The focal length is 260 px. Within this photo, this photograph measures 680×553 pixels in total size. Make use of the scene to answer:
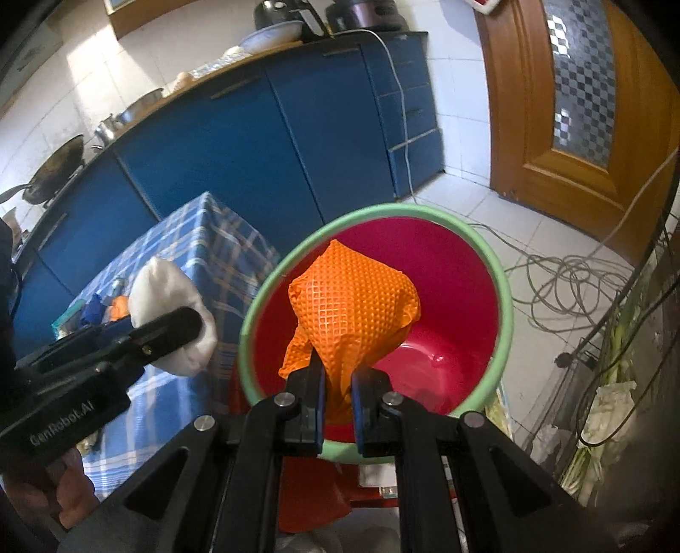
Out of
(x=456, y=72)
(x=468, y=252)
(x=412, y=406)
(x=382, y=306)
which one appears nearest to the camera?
(x=412, y=406)

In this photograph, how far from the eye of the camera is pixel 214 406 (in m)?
0.18

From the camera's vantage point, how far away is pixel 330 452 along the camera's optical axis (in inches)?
5.56

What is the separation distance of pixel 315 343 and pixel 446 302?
259mm

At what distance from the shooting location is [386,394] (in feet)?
0.27

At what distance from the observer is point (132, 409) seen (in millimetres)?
172

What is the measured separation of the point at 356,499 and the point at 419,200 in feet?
3.87

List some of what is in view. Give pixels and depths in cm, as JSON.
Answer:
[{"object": "crumpled orange glove", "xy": [353, 302], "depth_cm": 11.0}, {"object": "sock", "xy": [170, 294], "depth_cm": 11.6}]

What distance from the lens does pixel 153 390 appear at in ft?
0.59

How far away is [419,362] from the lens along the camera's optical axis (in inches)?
15.83

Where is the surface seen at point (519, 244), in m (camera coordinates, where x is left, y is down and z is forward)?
(-0.705, -0.142, 0.824)

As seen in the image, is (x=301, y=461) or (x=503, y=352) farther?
(x=301, y=461)

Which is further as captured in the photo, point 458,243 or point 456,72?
point 456,72

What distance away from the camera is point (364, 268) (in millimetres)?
126

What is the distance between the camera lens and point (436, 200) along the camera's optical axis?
112.2 centimetres

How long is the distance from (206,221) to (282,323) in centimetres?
22.7

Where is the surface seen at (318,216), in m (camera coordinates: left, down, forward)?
(0.067, -0.241, 0.944)

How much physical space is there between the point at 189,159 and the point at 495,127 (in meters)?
1.11
